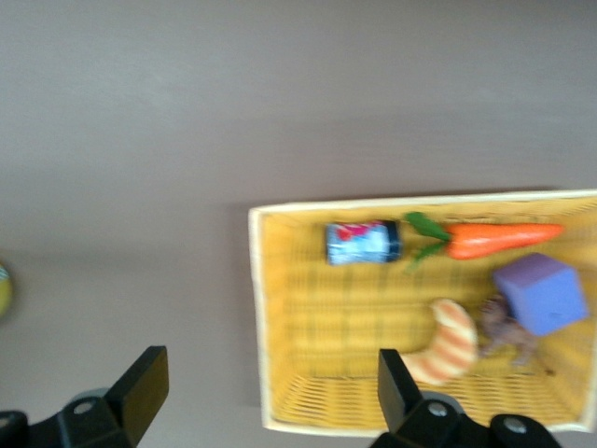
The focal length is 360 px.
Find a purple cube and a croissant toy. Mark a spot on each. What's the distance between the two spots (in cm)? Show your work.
Purple cube: at (542, 295), depth: about 38.5 cm
Croissant toy: at (448, 343), depth: about 43.7 cm
Difference across the image: about 10.6 cm
Depth difference = 43.7 - 38.5 = 5.2 cm
Straight-line distance = sqrt(difference across the image^2 + depth difference^2) = sqrt(10.6^2 + 5.2^2) = 11.8 cm
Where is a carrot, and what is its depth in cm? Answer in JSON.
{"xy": [500, 239], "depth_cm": 40.1}
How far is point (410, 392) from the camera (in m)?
0.115
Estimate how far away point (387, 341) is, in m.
0.466
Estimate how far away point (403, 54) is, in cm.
38.7
